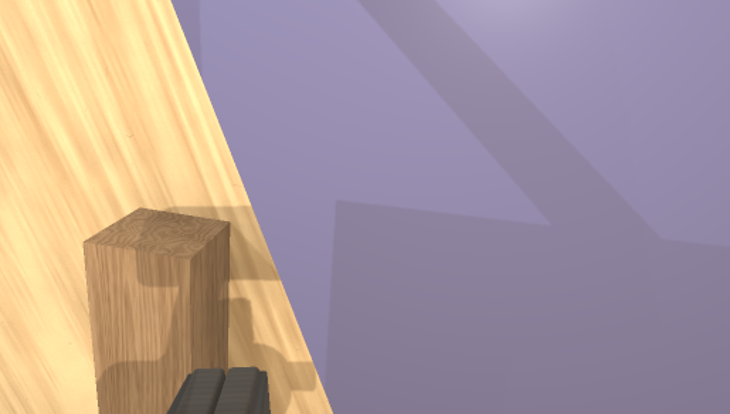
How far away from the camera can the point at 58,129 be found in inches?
9.04

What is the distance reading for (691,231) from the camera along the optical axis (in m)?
0.945

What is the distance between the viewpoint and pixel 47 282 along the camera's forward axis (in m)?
0.264

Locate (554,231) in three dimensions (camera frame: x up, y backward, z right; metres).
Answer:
(-0.048, -0.984, 0.392)

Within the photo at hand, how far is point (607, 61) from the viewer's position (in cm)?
85.5

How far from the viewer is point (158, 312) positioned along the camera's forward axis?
0.208m

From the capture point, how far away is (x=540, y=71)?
877 mm

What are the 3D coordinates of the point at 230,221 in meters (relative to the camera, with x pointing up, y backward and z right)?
(-0.007, -0.235, -0.066)

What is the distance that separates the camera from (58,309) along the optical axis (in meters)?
0.270

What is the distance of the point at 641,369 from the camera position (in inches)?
42.09
